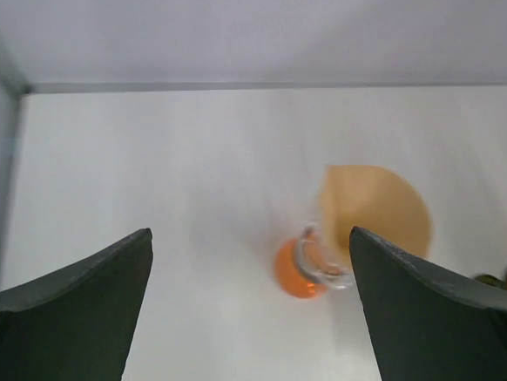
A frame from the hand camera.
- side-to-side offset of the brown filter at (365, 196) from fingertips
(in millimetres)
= 112 to the right
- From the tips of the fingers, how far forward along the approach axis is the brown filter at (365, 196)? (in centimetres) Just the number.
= 13.1
